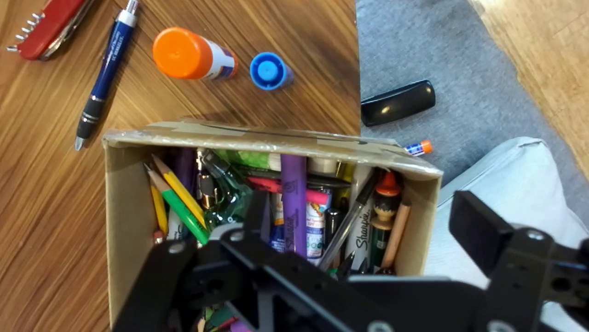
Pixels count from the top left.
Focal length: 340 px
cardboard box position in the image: column 126, row 222
